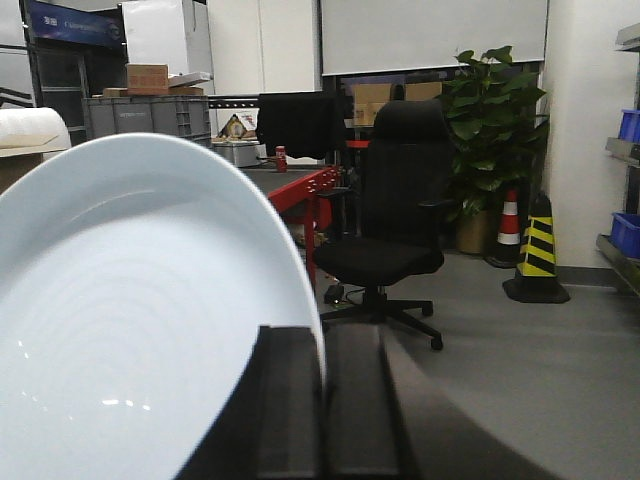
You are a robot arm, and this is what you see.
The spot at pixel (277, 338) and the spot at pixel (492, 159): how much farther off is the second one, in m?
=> 2.90 m
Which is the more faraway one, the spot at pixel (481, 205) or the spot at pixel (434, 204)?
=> the spot at pixel (481, 205)
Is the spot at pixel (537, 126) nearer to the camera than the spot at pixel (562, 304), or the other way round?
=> the spot at pixel (562, 304)
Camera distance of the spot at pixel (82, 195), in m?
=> 0.19 m
